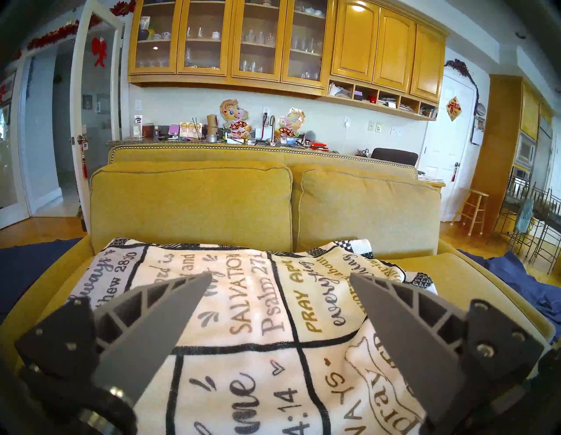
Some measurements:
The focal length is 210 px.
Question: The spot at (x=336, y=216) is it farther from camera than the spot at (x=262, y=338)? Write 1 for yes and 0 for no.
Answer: 1

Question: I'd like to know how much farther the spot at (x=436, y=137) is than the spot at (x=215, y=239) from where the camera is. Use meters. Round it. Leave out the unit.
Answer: 1.9

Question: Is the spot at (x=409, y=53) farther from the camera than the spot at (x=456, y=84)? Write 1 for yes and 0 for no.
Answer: 0

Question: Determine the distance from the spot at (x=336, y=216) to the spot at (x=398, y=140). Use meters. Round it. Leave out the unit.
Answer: 2.3

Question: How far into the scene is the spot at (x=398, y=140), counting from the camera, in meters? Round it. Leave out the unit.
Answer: 2.4

